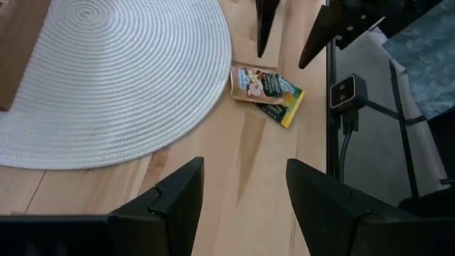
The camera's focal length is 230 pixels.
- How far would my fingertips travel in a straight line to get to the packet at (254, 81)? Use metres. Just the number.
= 0.227
